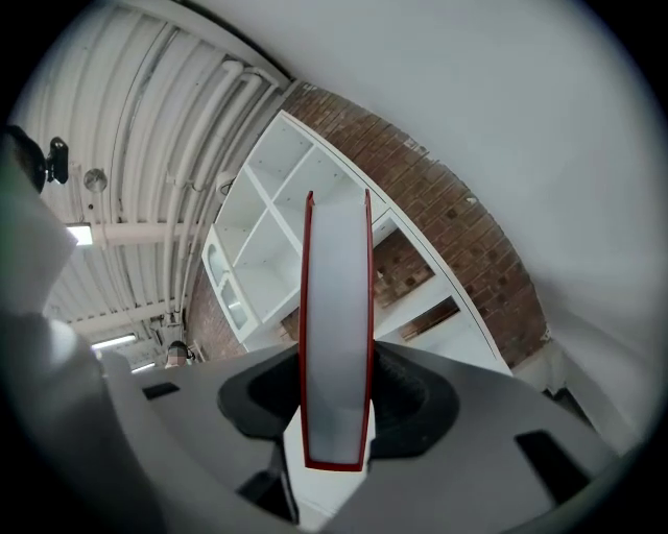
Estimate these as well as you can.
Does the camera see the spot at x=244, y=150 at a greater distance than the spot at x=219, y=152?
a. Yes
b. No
a. Yes
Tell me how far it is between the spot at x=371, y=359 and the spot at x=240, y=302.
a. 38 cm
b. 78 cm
b. 78 cm
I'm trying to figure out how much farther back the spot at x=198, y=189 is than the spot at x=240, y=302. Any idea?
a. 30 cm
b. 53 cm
a. 30 cm
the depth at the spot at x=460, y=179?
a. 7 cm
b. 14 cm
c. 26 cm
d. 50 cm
d. 50 cm
